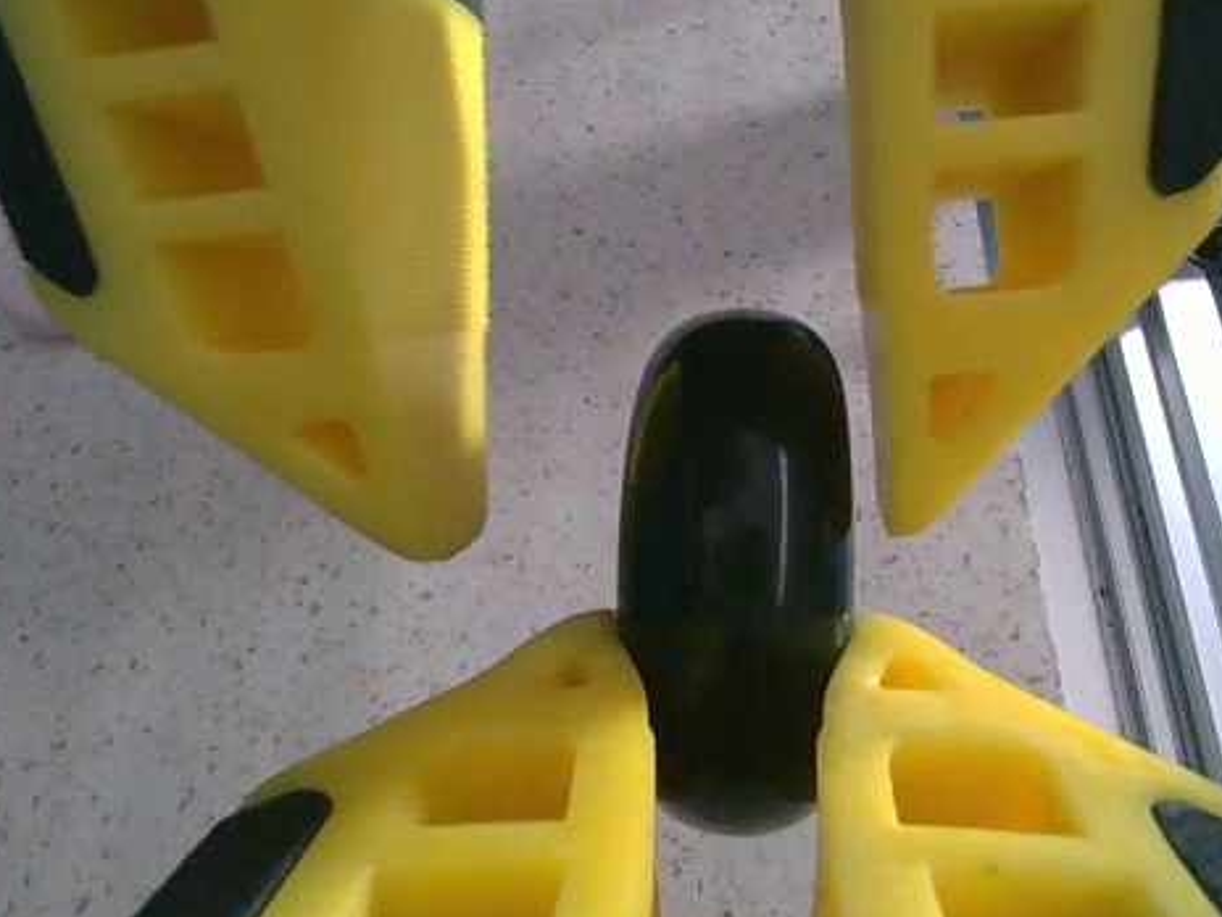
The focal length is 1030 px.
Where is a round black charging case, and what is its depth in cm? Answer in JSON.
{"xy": [730, 562], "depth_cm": 7.9}
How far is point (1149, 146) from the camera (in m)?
0.071
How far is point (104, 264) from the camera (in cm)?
7.7
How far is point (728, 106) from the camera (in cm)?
42.3
